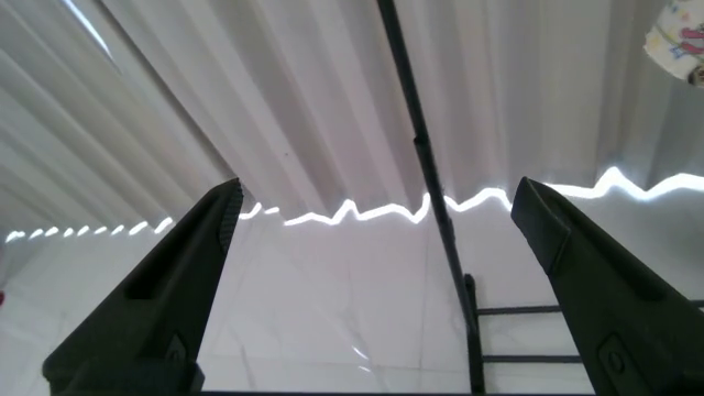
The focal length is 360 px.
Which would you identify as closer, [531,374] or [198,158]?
[531,374]

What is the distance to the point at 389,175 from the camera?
124.0cm

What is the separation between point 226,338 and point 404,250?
2.415ft

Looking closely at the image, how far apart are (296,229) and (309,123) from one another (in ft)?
1.78

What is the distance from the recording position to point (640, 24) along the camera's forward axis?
2.562 ft

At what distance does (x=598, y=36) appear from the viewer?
80.8 cm

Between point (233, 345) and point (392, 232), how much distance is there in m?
0.71

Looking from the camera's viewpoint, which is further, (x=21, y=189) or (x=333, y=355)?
(x=21, y=189)

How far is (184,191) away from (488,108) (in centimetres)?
120.7

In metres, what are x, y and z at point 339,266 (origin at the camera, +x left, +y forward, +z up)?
(0.030, 1.335, -0.248)

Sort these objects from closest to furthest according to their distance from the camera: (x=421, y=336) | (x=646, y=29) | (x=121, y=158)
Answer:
1. (x=646, y=29)
2. (x=421, y=336)
3. (x=121, y=158)

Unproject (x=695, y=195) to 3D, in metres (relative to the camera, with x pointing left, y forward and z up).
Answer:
(-1.031, 1.046, 0.015)

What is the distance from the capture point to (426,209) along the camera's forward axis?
133.9 centimetres

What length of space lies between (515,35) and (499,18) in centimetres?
6.0

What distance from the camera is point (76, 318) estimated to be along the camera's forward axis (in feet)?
5.09

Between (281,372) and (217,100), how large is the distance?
89.6cm

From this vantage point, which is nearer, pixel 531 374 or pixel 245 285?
pixel 531 374

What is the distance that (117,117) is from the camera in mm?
1213

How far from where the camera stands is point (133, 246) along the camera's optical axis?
5.589ft

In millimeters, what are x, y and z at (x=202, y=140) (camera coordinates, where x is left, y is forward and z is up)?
(511, 1266, 212)

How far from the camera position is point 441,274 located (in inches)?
46.36

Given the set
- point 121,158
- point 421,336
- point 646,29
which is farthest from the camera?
point 121,158

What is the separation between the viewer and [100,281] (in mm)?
1647
